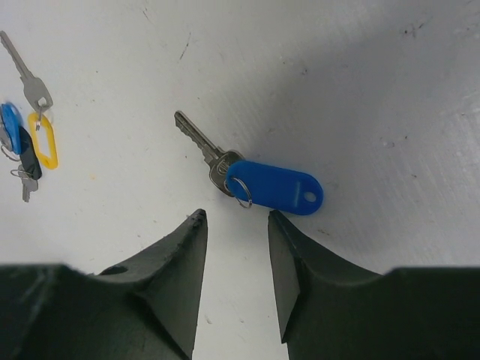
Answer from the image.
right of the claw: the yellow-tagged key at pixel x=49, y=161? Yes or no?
no

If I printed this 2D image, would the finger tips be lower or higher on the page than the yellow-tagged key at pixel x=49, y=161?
The finger tips are lower in the 2D image.

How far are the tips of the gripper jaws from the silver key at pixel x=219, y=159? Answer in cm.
I estimate 3.1 cm.

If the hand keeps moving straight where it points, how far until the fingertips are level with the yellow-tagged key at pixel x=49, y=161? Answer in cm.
That'd be 7.9 cm.

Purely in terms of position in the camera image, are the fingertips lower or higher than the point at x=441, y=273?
In the camera image, the fingertips appear higher than the point at x=441, y=273.

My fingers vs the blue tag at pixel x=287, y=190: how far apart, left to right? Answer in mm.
Estimate: 23 mm to the right.

